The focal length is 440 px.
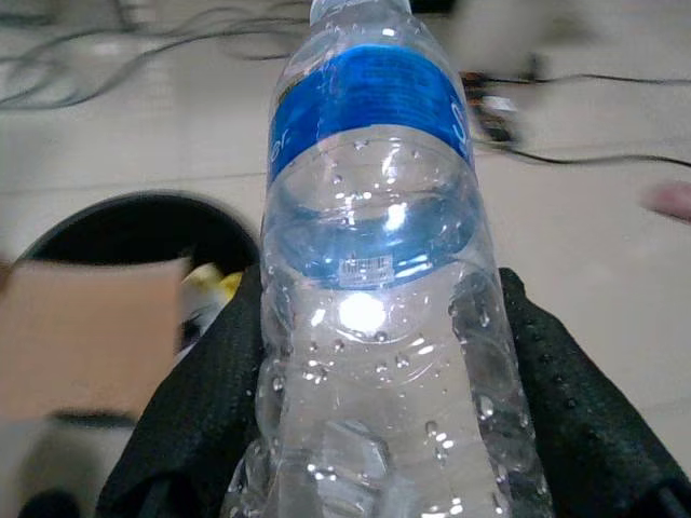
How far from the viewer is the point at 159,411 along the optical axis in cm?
5.9

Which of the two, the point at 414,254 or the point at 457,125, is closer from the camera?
the point at 414,254

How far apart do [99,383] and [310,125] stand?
1.270ft

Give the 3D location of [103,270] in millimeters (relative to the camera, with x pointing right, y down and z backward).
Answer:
(-246, 15, -442)

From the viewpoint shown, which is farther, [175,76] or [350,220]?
[175,76]

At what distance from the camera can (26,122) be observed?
2.921 ft

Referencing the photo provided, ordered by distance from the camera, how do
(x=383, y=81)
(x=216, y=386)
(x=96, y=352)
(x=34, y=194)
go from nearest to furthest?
(x=216, y=386) < (x=383, y=81) < (x=96, y=352) < (x=34, y=194)

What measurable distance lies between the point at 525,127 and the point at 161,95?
821 millimetres

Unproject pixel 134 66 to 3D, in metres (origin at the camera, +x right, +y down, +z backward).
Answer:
(-0.486, -0.435, -1.001)

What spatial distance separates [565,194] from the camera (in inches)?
35.47

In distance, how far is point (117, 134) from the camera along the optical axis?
2.931 feet

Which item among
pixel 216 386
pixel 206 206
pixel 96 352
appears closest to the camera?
pixel 216 386

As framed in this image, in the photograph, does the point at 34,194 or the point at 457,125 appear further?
the point at 34,194

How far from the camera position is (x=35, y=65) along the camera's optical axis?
97.5cm

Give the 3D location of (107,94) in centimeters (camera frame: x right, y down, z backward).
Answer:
(-51.8, -35.0, -94.7)

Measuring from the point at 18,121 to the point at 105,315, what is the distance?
0.726m

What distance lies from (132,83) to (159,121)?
0.141 meters

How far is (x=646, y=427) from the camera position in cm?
5.7

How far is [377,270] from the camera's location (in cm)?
7.1

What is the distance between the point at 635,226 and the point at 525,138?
0.290 m

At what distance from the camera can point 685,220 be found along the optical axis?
89.4cm

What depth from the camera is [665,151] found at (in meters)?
1.000

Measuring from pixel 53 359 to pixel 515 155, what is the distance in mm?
895
